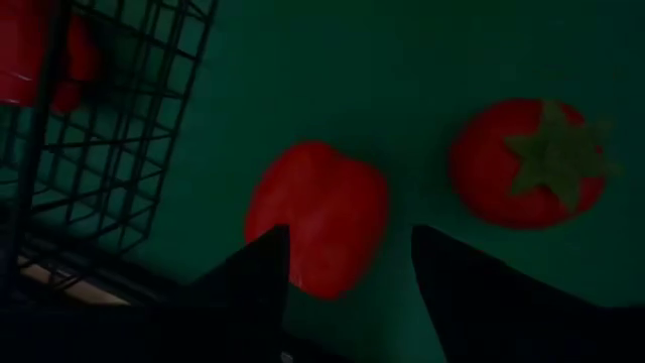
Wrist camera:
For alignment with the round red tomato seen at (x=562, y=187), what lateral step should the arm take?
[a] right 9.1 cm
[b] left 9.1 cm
a
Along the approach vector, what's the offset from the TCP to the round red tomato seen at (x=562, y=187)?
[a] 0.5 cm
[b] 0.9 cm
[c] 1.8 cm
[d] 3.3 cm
d
